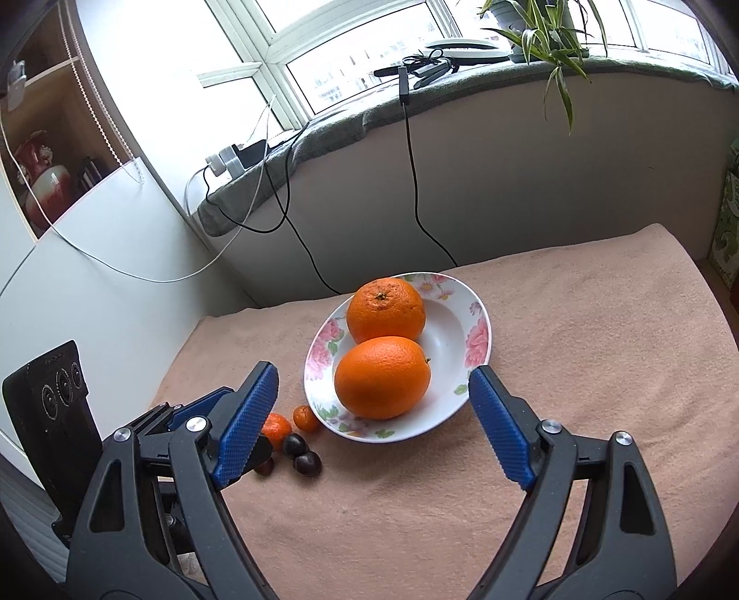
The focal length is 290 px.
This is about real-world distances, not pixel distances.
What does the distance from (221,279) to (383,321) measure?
0.535m

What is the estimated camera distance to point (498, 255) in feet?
1.450

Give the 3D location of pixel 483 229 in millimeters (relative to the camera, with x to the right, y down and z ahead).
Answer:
(177, -98, 417)

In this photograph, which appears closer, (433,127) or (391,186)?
(433,127)

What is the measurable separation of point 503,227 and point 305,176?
32.3 cm

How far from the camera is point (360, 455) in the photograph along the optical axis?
0.210 m

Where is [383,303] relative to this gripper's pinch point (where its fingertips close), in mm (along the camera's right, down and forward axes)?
(10, -26, 113)

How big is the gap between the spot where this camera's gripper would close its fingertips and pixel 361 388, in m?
0.071

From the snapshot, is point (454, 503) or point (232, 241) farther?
point (232, 241)

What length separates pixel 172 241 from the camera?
502 millimetres

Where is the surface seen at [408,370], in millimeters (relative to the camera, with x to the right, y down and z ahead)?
(25, 54, 190)

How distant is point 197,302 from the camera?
54.7 centimetres

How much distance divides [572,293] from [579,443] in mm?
210

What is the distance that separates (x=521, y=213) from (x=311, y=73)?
3.466 feet

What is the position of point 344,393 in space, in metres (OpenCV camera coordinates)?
(-0.020, 0.076, 0.203)

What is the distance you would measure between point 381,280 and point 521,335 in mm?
138

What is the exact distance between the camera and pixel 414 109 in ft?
1.039

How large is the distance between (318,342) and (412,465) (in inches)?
6.19

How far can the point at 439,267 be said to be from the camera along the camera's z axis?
48.3 centimetres

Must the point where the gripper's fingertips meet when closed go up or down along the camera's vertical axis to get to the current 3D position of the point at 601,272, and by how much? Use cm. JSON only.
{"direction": "up", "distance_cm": 5.6}

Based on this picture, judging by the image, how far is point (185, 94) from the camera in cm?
50.2

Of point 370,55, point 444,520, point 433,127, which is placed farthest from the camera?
point 370,55

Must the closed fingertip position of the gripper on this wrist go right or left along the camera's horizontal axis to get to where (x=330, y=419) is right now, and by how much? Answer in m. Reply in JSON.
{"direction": "left", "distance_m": 0.035}

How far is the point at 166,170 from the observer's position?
477mm

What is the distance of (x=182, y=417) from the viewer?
15.5cm

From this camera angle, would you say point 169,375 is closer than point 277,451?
No

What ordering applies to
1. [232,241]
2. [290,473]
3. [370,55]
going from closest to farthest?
[290,473] < [232,241] < [370,55]
